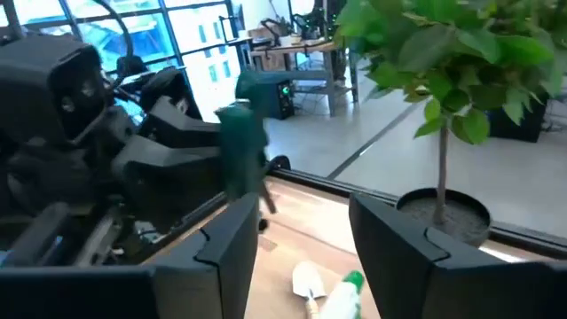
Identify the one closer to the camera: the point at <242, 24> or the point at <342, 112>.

the point at <342, 112>

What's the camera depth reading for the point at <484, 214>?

387 mm

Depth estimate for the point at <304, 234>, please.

552 mm

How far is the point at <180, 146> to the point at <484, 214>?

402 mm

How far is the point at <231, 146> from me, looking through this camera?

137 mm

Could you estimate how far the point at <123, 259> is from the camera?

543 mm

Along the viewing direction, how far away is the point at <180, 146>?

180 mm

